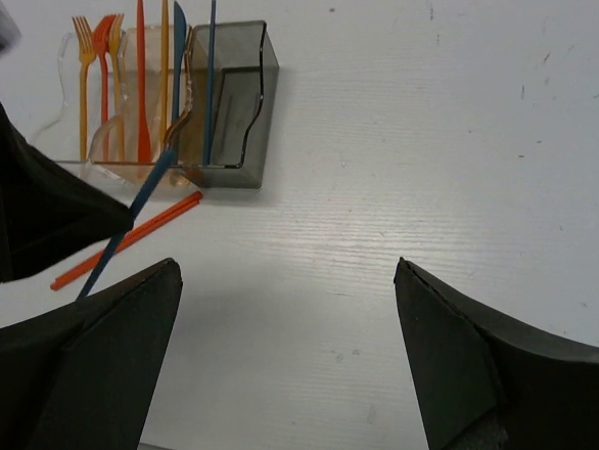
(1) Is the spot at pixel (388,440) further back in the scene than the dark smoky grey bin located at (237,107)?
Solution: No
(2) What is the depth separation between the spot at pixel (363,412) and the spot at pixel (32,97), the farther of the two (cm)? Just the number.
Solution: 19.7
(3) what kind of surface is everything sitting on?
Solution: a scuffed white tabletop
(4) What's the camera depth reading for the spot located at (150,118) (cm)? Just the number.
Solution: 44.1
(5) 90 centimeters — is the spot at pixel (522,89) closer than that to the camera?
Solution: Yes
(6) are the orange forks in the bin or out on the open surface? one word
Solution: bin
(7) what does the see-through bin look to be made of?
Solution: clear smoky plastic
